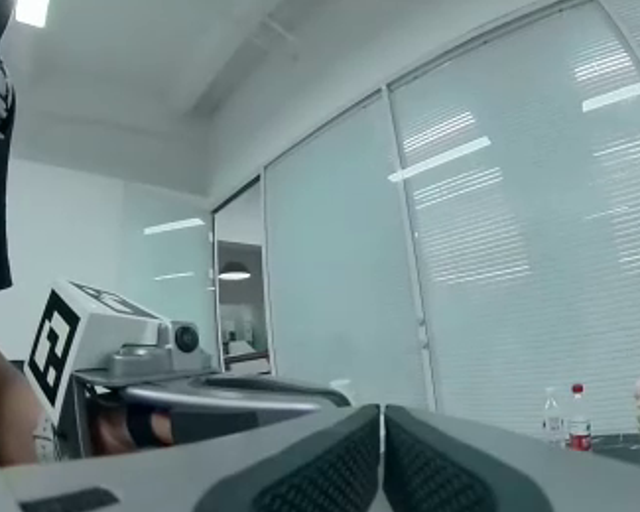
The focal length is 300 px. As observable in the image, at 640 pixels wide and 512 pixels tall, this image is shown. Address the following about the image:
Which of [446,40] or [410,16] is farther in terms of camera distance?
[410,16]

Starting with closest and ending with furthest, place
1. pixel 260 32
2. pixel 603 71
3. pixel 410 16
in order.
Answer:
1. pixel 603 71
2. pixel 410 16
3. pixel 260 32

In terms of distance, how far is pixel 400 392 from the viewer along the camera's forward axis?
121.4cm

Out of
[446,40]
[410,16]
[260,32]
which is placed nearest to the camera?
[446,40]

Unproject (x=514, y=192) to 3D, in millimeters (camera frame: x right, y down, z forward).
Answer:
(728, -249, 956)

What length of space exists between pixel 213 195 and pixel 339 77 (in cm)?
167.3

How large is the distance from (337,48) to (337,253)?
1415mm

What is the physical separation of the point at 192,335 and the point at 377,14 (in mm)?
2140

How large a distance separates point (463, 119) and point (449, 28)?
56.3cm

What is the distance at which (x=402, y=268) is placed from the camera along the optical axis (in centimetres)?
127.6

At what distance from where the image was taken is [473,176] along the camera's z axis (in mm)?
1082

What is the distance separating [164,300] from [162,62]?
7.329 feet

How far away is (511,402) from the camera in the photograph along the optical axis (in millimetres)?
888

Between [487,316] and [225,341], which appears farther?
[225,341]

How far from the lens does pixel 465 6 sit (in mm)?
1130

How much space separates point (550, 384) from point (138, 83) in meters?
4.00

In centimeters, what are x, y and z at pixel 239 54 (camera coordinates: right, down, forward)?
(-82.2, -188.4, 252.3)

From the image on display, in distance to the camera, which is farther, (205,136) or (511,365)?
(205,136)

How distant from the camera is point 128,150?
102.73 inches

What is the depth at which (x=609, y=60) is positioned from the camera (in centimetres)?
67.0

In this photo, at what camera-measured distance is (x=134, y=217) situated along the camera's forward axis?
2.47m

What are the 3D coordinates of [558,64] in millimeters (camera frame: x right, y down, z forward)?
(918, -794, 828)

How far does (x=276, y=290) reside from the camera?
6.374ft
